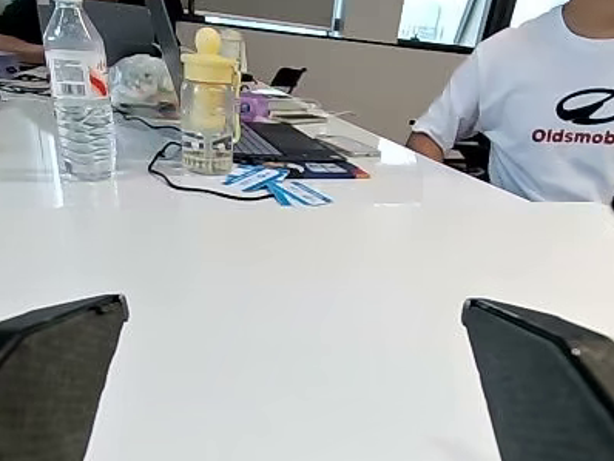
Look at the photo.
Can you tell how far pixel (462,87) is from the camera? 1113 mm
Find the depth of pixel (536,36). 1016 mm
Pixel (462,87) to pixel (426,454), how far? 1021 mm
